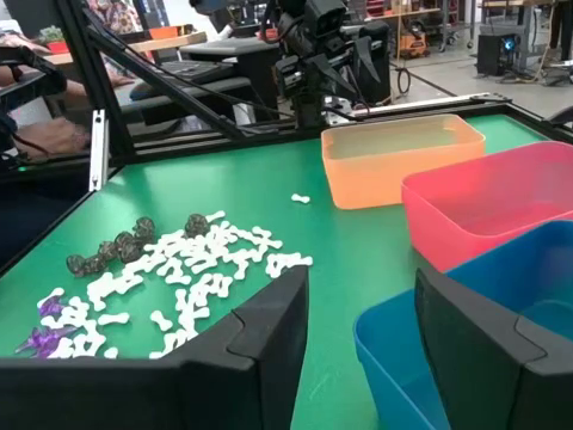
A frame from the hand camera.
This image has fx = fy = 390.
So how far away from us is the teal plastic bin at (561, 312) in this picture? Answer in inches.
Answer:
Looks like 10.5 inches.
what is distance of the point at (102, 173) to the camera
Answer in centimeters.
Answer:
Maybe 65.5 centimeters.
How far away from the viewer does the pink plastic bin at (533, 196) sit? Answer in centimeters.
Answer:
Its depth is about 38.8 centimeters.
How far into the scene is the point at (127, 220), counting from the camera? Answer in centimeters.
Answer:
The camera is 53.0 centimeters from the point at (127, 220).
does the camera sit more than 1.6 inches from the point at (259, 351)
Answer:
yes
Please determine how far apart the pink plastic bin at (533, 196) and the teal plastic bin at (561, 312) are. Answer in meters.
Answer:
About 0.165 meters.
